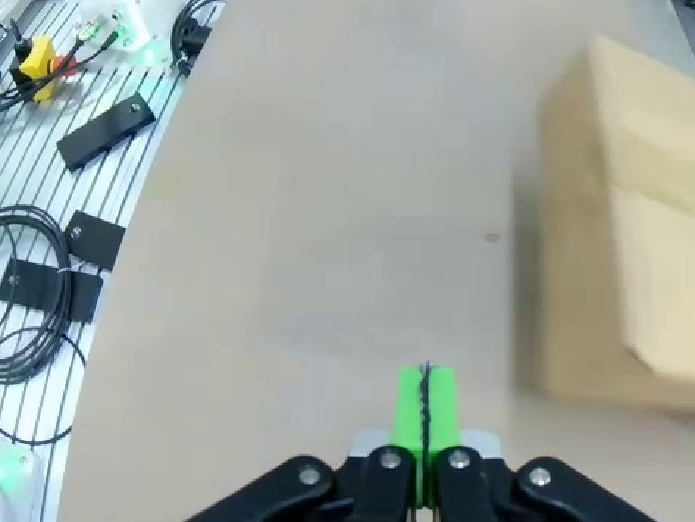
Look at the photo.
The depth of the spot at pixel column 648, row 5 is 2.10 m.
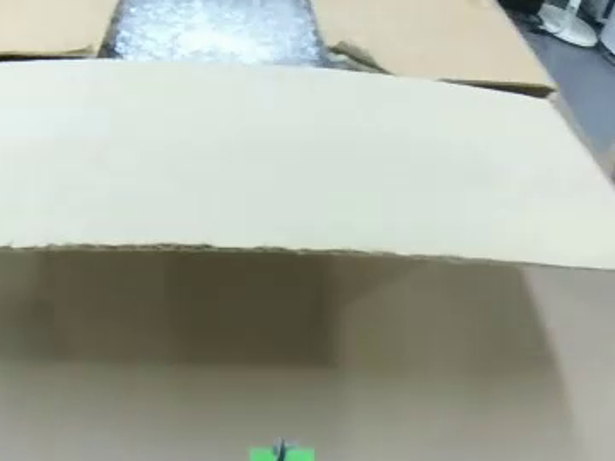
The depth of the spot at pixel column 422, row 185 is 0.22 m.
